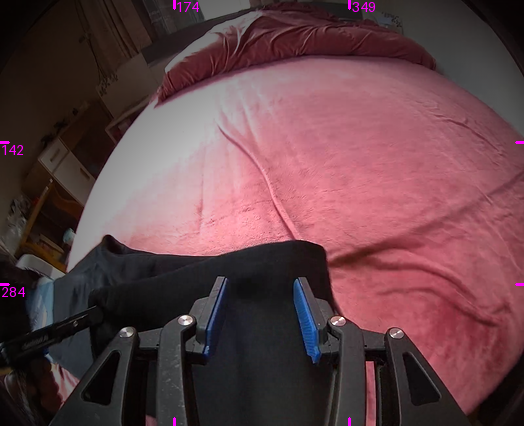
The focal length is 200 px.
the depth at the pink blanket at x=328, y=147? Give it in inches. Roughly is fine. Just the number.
9
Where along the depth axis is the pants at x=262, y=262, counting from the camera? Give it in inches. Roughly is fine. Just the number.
5
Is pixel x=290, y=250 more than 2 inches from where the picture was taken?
yes
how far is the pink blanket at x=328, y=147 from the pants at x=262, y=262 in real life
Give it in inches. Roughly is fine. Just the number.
7
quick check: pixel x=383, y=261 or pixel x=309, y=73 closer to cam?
pixel x=383, y=261
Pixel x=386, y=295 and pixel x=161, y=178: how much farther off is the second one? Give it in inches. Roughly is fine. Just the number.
6
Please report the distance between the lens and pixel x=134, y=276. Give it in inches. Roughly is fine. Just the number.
7
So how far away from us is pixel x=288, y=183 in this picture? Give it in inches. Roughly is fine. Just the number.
8
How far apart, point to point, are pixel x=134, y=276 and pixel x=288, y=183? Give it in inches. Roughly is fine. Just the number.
8
